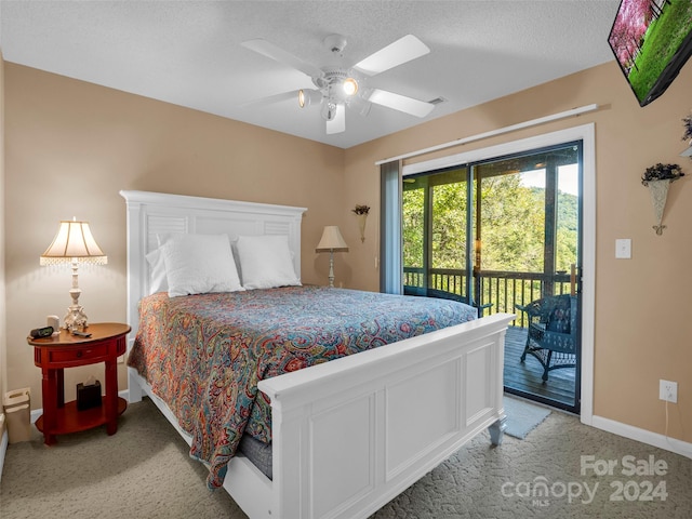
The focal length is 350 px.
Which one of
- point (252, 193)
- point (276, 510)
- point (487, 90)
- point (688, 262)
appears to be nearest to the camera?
point (276, 510)

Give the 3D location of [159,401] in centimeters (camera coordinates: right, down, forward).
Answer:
(-115, 88, 218)

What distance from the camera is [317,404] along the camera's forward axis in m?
1.20

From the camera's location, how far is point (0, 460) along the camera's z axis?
1933 millimetres

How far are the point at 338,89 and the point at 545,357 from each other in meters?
2.62

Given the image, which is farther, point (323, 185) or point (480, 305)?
point (323, 185)

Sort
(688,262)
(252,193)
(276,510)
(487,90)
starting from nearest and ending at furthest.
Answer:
(276,510) → (688,262) → (487,90) → (252,193)

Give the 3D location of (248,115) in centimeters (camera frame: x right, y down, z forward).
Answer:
(-93, -137, 336)

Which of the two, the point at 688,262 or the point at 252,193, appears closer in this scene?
the point at 688,262

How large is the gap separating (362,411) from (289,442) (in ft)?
1.12

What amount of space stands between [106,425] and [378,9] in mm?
3030

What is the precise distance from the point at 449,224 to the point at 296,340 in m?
2.55

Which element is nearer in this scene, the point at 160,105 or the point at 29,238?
the point at 29,238

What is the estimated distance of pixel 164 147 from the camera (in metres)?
3.05

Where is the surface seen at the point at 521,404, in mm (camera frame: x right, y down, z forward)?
(1401, 1160, 2814)

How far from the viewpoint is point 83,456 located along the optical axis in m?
2.06

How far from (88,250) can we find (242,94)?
165 cm

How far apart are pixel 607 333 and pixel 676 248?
0.68 meters

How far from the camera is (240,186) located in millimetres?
3539

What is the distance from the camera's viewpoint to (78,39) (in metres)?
2.15

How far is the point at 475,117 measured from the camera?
10.3 feet

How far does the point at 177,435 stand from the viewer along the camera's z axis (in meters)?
2.29

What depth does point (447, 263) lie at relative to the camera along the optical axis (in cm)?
354
